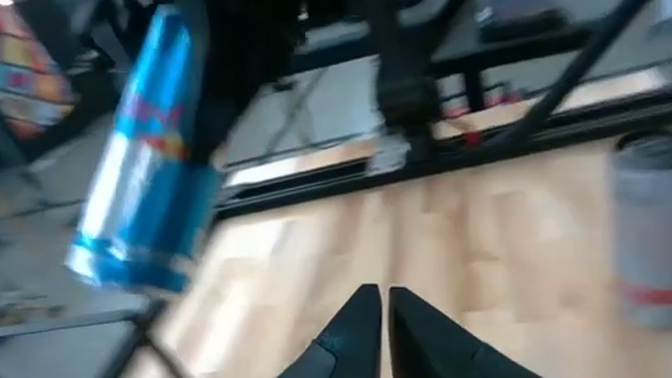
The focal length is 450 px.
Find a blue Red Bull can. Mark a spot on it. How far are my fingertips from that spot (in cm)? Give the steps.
Where the fingertips would meet: pixel (384, 305), depth ≈ 11.0 cm
Blue Red Bull can: pixel (148, 214), depth ≈ 19.7 cm
Forward = object depth - fingertip depth = 19.7 - 11.0 = 8.7 cm
Right of the fingertips ≈ -9.5 cm
Down from the fingertips ≈ -2.4 cm
Distance = √(forward² + right² + down²) = √(8.7² + (-9.5)² + (-2.4)²) = 13.1 cm
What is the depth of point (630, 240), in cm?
32.5
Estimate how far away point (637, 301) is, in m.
0.35
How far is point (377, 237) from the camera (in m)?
0.59
